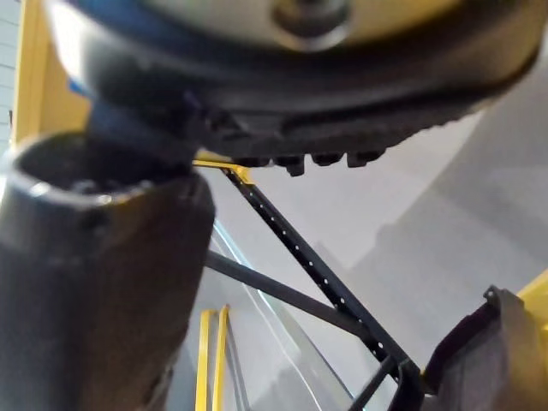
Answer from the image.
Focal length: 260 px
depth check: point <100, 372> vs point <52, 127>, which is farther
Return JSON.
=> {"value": "point <52, 127>"}
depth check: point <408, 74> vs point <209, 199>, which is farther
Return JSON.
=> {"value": "point <209, 199>"}
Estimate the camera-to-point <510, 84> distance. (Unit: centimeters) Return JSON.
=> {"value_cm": 5.4}
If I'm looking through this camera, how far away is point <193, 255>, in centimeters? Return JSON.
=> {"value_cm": 6.8}
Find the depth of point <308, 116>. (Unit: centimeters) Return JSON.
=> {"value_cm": 5.6}
